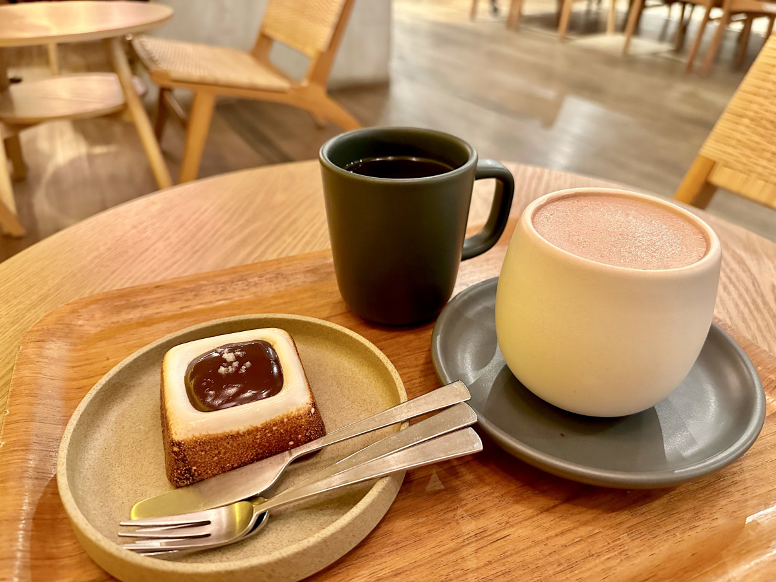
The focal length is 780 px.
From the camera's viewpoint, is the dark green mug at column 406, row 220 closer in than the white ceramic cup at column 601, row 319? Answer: no
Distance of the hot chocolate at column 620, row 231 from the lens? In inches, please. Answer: 14.2 inches
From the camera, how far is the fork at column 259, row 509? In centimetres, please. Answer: 32.8 centimetres
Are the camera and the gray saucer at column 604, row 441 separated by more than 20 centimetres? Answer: yes
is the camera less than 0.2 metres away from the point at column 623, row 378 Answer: no
